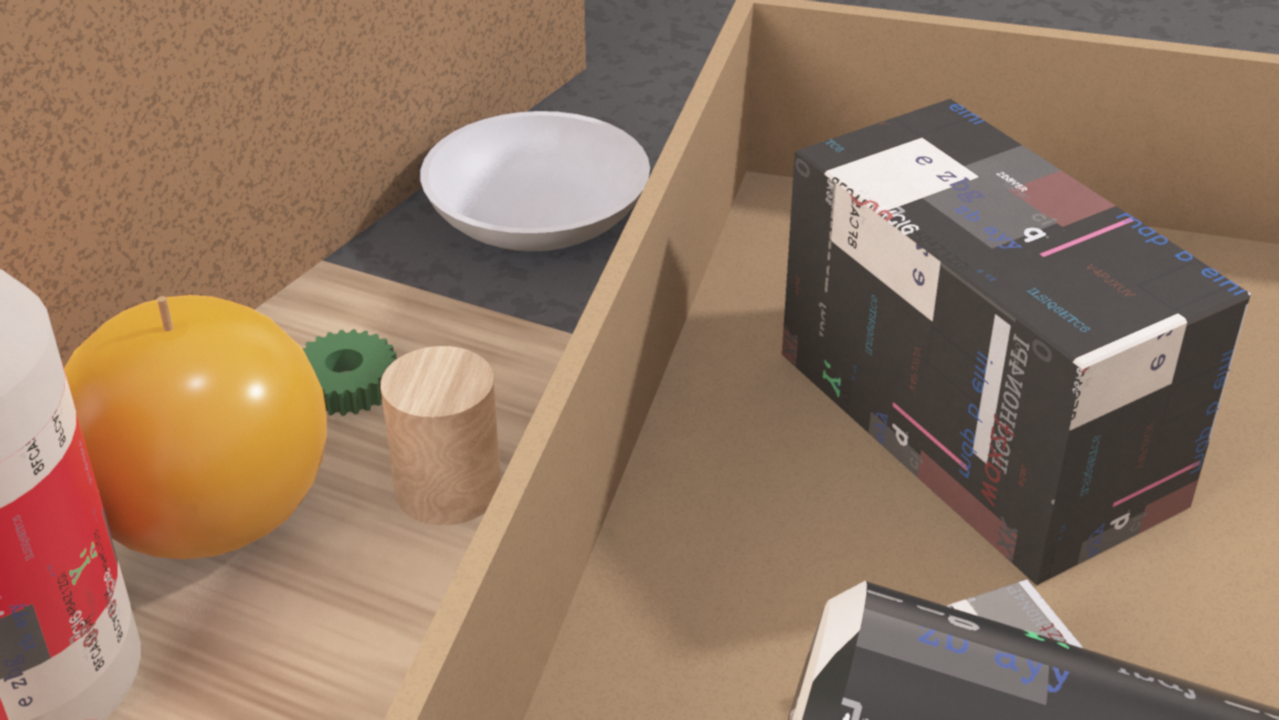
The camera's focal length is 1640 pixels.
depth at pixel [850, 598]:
0.334 m
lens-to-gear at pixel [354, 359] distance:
0.549 m
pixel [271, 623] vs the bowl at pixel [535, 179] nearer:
pixel [271, 623]
